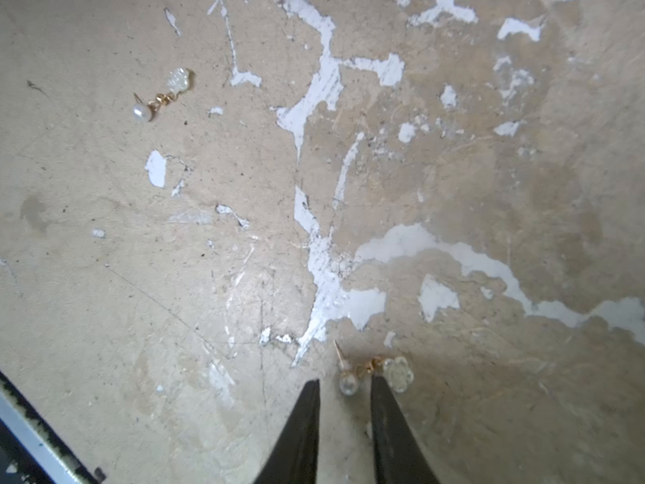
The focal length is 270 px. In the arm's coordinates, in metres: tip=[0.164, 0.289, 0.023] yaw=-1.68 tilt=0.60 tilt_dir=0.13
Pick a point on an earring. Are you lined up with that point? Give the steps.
Earring: pixel (144, 111)
Spot straight below the gripper: (351, 379)
Offset right in the image: about -0.101 m
Offset up in the image: about 0.112 m
Image right, in the arm's axes = (cos(yaw), sin(yaw)) = (cos(-1.68), sin(-1.68)) = (-0.109, -0.994)
Image up, in the arm's axes = (-sin(yaw), cos(yaw)) = (0.994, -0.109)
Move = offset right * image right + offset up * image up = -0.101 * (-0.109, -0.994) + 0.112 * (0.994, -0.109) = (0.122, 0.088) m
Target = tip + move = (0.164, 0.289) + (0.122, 0.088) = (0.286, 0.377) m
Distance to move = sqrt(0.122^2 + 0.088^2) = 0.150 m
Lined up (within 0.02 m)? 0.150 >= 0.02, so no
